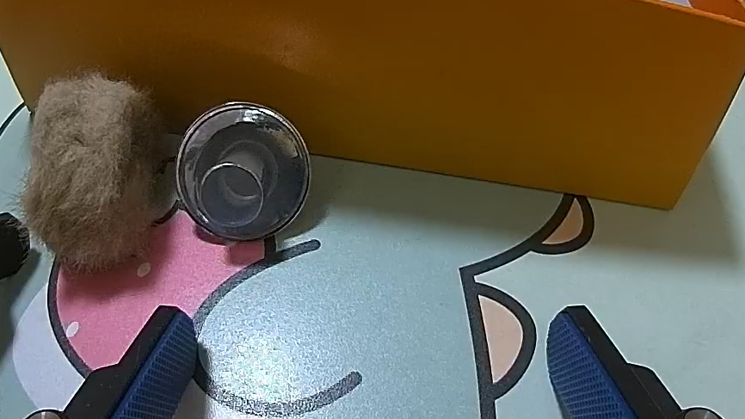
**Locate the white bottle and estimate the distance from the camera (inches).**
I'd need a view that shows the white bottle, and this one doesn't.

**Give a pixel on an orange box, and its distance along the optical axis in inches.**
column 372, row 81, 5 in

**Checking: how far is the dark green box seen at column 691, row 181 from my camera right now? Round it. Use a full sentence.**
The camera can't see the dark green box from here.

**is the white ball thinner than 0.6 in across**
I can't find the white ball in this picture.

